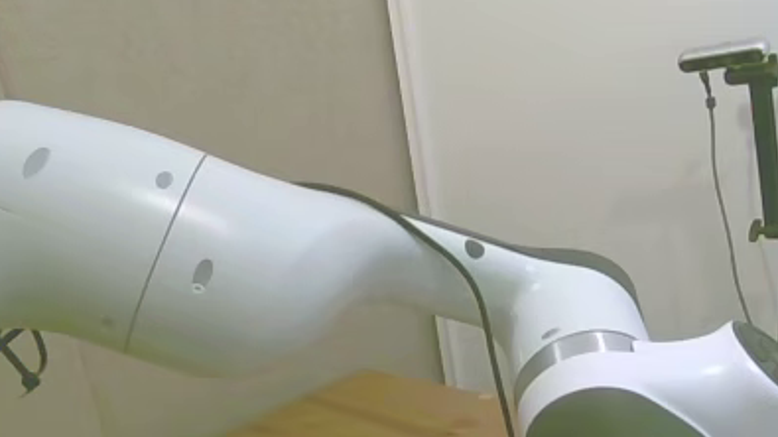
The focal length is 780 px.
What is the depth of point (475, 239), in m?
0.51
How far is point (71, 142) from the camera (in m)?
0.34
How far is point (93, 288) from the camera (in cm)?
34.2
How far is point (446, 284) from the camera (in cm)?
50.0
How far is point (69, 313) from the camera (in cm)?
35.0
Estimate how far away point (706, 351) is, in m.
0.45
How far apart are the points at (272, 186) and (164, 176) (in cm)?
5.4
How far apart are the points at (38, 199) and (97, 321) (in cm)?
5.9
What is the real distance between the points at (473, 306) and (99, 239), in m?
0.24
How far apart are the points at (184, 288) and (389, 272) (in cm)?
15.3
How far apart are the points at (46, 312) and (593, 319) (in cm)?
29.1
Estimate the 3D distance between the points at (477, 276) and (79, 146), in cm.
24.3
